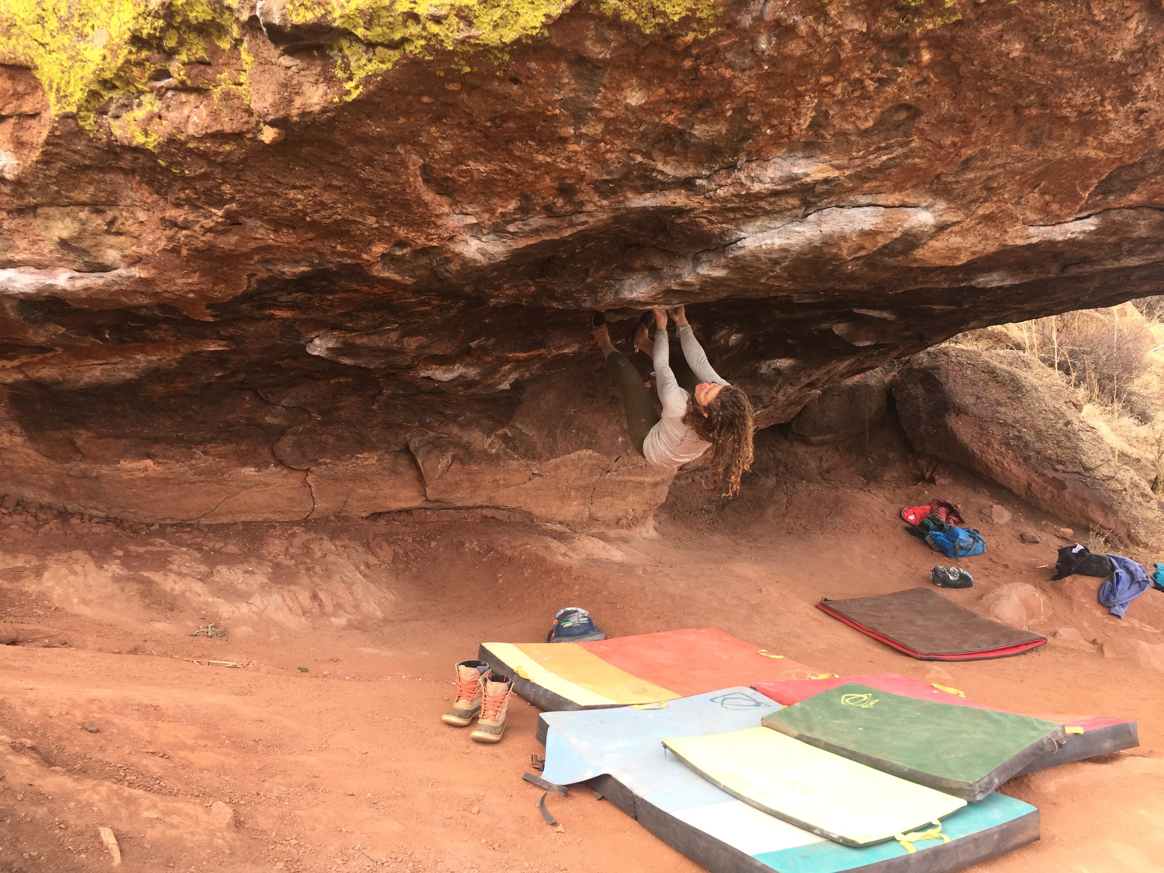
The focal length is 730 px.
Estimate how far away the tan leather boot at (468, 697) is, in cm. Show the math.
Edge pixels: (475, 660), (457, 726)
Actual span across the view ~ 30.5 cm
Span in pixels = sqrt((475 - 457)**2 + (726 - 660)**2) = 68 px
Distance from the camera = focal length * actual span / span in pixels = 730 * 30.5 / 68 = 327.4 cm
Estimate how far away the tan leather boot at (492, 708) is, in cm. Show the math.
Edge pixels: (499, 675), (485, 742)
Actual span across the view ~ 29.4 cm
Span in pixels = sqrt((499 - 485)**2 + (742 - 675)**2) = 68 px
Distance from the camera = focal length * actual span / span in pixels = 730 * 29.4 / 68 = 315.6 cm
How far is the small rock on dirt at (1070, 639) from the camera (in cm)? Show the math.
Edge pixels: (1052, 638), (1093, 646)
Actual span across the view ~ 29.4 cm
Span in pixels = sqrt((1093 - 1052)**2 + (646 - 638)**2) = 42 px
Distance from the camera = focal length * actual span / span in pixels = 730 * 29.4 / 42 = 511.0 cm
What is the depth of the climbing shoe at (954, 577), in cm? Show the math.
Edge pixels: (930, 576), (973, 579)
Actual span across the view ~ 34.9 cm
Span in pixels = sqrt((973 - 930)**2 + (579 - 576)**2) = 43 px
Distance from the camera = focal length * actual span / span in pixels = 730 * 34.9 / 43 = 592.5 cm
